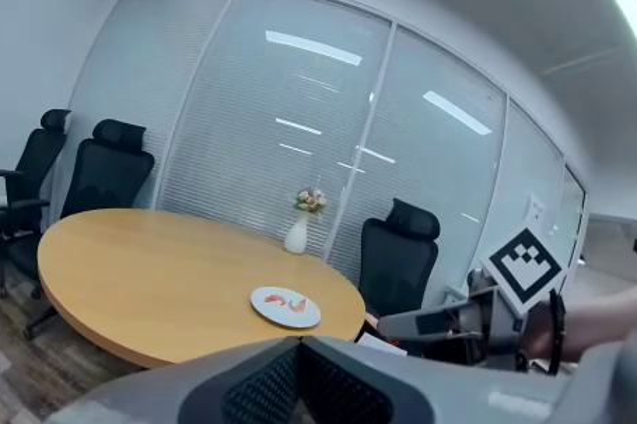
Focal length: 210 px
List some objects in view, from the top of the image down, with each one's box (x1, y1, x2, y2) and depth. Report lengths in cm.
black office chair: [8, 119, 155, 340], 98.5 cm
black office chair: [358, 199, 441, 318], 102.3 cm
white flower vase: [283, 211, 309, 255], 94.7 cm
white plate: [251, 287, 321, 329], 39.5 cm

